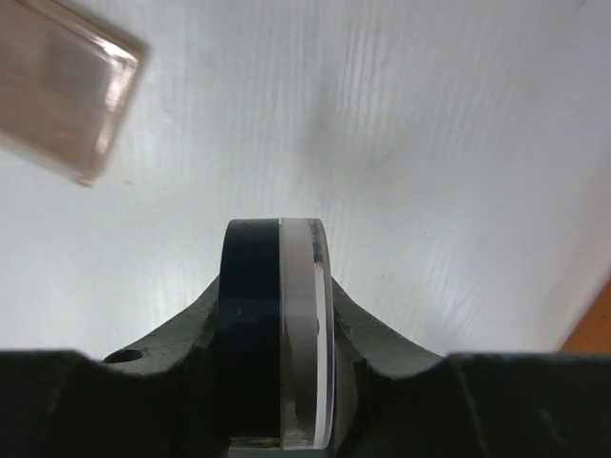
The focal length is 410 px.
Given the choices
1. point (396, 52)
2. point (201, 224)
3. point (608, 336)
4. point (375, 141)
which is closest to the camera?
point (396, 52)

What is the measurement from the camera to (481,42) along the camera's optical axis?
157 millimetres

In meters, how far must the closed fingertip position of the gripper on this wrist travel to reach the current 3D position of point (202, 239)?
0.070

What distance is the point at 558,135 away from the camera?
7.07 inches

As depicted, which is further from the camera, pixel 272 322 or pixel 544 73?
pixel 544 73

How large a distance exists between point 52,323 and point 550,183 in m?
0.276

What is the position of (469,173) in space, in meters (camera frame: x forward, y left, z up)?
(0.188, -0.072, 0.025)

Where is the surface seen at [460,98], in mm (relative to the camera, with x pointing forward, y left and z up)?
(169, -62, 52)

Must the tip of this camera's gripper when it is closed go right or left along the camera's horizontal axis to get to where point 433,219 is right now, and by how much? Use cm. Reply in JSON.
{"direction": "right", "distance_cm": 7.2}

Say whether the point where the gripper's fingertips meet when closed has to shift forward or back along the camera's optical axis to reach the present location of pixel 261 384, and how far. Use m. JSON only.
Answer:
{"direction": "back", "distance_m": 0.063}

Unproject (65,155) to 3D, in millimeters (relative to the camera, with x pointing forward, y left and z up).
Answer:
(171, 103, 32)

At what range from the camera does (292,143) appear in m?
0.177

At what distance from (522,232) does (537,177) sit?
0.030 metres

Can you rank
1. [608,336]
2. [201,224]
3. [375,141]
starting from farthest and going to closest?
1. [608,336]
2. [201,224]
3. [375,141]

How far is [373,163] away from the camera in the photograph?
18.4 cm

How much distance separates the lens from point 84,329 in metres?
0.240

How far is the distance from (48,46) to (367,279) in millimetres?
176

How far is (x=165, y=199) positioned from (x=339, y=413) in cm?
14.5

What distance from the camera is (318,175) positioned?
0.186 metres

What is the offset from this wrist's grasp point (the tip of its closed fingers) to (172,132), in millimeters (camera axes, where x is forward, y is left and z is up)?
(22, 45, 58)

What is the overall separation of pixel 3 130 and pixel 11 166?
1.9 cm

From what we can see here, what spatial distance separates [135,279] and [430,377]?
0.207m

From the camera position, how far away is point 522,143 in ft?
0.594

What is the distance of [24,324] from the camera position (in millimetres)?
237

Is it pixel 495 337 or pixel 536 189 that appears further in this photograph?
pixel 495 337

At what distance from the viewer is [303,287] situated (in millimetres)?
94

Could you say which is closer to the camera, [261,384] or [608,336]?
[261,384]
